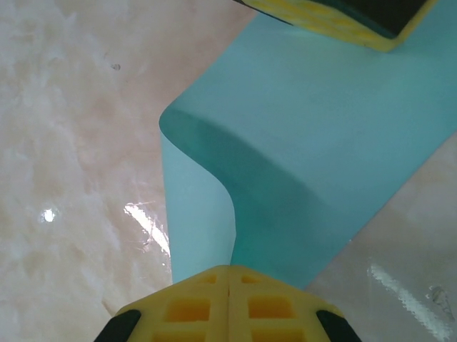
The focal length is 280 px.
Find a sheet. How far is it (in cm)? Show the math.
Location: (322, 128)
Edge pixels: (162, 159), (446, 138)
Span in the image = √((446 − 162)² + (159 − 138)²) = 285 px
Real span ≈ 11.9 cm
Distance = focal length × real span ÷ span in the image = 280 × 11.9 ÷ 285 = 11.7 cm
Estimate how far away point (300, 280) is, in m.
0.12
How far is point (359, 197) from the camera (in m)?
0.11
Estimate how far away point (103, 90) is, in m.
0.15
